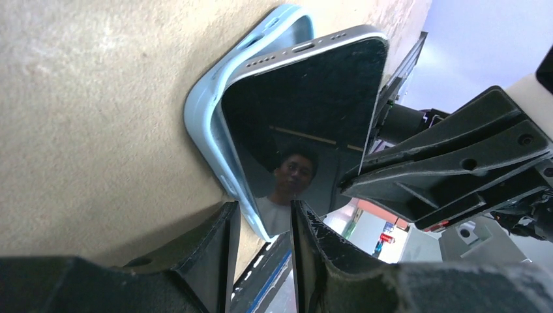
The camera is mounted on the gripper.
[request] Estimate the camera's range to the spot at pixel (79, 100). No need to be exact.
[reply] 7 cm
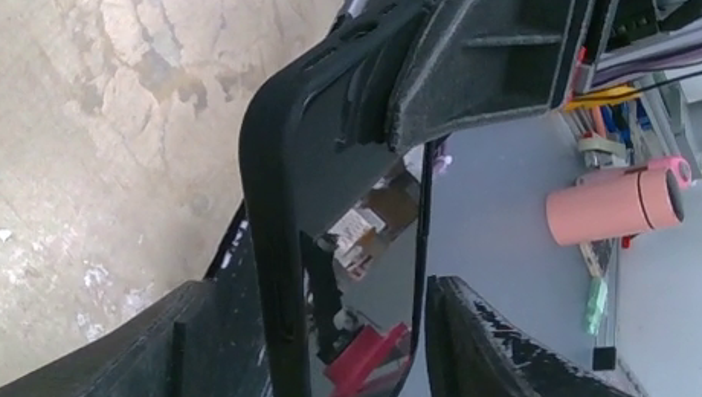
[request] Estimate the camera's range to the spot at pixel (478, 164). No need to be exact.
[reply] 64 cm
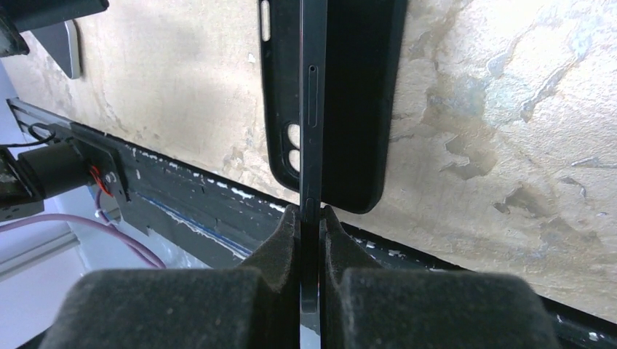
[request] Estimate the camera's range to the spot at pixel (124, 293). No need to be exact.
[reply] 3 cm
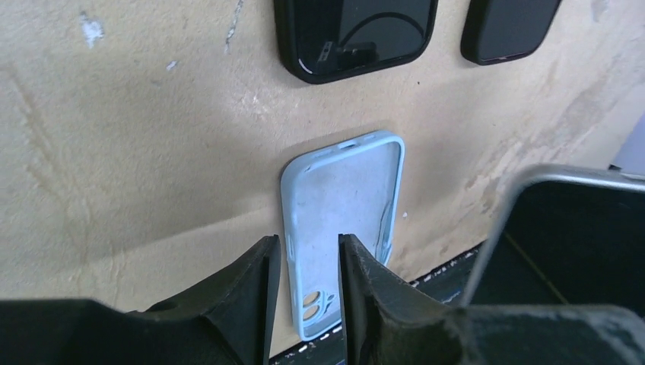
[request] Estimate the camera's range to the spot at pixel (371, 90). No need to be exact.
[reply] 17 cm
